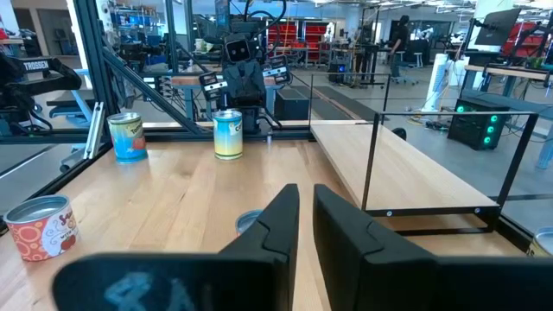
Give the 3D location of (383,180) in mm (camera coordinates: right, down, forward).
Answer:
(178, 44, 463)

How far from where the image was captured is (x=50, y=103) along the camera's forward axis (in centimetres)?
216.1

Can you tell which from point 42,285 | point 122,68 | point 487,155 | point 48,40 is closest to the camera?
point 42,285

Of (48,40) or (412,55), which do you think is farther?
(412,55)

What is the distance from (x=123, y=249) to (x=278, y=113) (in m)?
2.35

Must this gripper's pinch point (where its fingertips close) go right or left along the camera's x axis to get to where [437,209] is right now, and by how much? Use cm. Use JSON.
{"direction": "right", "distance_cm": 21.4}

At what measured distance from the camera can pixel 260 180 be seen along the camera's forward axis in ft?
1.80

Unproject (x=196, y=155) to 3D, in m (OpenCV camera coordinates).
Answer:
(-0.188, 0.006, 0.663)

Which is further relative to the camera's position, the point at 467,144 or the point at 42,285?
the point at 467,144

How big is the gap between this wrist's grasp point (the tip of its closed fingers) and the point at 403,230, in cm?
35.3

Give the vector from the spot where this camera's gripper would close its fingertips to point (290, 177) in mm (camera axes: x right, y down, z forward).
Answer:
(19, 30, 458)

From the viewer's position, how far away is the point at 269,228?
0.229 feet

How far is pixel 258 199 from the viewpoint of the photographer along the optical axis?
19.07 inches

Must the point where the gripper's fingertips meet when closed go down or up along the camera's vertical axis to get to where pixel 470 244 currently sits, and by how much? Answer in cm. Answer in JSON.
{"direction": "down", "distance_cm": 10.6}

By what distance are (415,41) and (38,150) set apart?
5209 millimetres

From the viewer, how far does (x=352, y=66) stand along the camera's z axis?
497.1cm

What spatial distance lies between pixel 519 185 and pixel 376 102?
290.3 centimetres

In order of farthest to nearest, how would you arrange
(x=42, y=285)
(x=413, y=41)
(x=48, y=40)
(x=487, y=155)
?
(x=413, y=41), (x=48, y=40), (x=487, y=155), (x=42, y=285)

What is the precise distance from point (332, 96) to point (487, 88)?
251.5cm

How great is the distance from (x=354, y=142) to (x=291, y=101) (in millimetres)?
2015

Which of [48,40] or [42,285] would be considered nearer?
[42,285]

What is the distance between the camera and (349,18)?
4734mm

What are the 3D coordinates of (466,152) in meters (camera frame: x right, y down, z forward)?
(2.115, -0.011, 3.087)

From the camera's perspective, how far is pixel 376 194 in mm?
419

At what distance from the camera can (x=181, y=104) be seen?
2.15 metres

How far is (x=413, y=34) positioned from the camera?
4.60 m

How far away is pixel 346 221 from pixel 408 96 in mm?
5549
